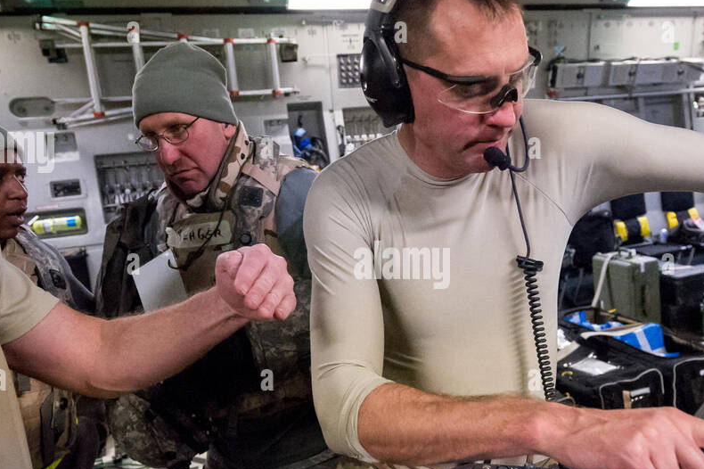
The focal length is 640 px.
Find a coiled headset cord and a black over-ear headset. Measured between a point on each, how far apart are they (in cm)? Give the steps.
Coiled headset cord: at (528, 267), depth ≈ 81.7 cm
Black over-ear headset: at (381, 23), depth ≈ 78.8 cm
Difference in the image plane ≈ 35.0 cm
Depth difference = 81.7 - 78.8 = 2.9 cm
Straight-line distance = √(difference in the image plane² + depth difference²) = √(35.0² + 2.9²) = 35.1 cm
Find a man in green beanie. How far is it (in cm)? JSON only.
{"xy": [240, 370], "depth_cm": 125.0}
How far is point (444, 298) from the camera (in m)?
0.839
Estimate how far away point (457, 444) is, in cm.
64.3
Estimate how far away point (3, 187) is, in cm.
123.3
